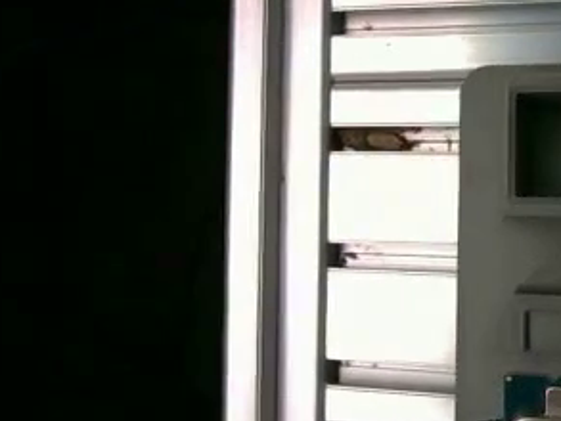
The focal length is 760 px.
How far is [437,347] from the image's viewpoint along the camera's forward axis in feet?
0.81

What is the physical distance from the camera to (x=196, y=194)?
1145 mm

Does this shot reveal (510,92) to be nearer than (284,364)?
Yes

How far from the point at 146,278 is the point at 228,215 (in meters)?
0.93

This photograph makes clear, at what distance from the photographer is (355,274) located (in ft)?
0.84

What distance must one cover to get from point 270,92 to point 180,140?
0.90m

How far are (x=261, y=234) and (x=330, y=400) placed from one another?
0.202ft

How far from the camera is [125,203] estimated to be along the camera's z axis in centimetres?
118.6

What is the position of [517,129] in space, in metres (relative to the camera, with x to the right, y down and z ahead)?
(0.066, -0.023, 0.206)

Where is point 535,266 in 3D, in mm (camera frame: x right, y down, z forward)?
(79, 18, 229)

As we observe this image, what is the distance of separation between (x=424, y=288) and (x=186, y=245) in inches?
36.27

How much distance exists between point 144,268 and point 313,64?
0.95 m

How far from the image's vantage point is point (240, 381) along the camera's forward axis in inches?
10.57

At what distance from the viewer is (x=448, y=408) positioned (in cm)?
24.7

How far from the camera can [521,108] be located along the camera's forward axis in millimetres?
210

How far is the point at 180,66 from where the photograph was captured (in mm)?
1154

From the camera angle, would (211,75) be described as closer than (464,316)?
No

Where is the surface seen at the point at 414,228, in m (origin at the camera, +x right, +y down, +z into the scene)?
(0.044, 0.006, 0.249)

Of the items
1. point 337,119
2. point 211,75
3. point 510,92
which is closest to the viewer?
point 510,92

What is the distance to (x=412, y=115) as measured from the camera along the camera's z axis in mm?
249

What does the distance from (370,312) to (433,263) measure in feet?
0.09

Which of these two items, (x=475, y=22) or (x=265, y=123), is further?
(x=265, y=123)

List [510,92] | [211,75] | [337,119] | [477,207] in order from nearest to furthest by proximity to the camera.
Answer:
[510,92] → [477,207] → [337,119] → [211,75]
